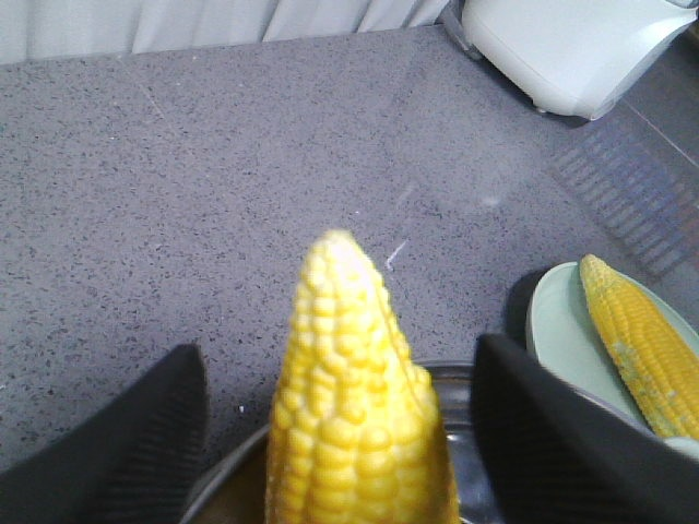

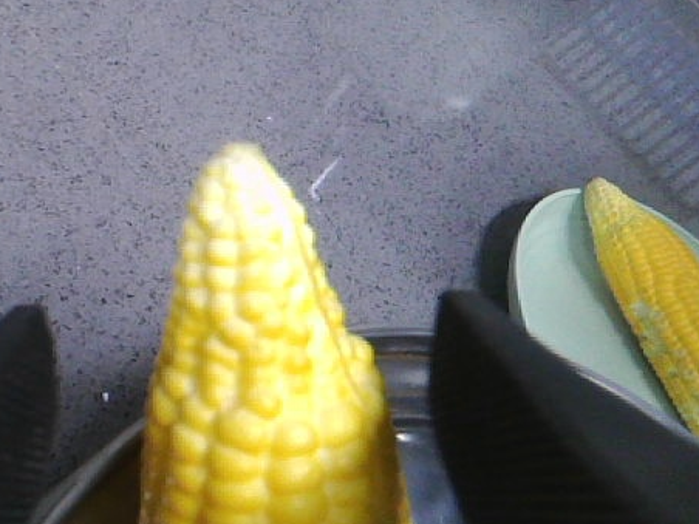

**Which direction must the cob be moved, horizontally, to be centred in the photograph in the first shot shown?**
left

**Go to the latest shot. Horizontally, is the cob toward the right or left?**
right

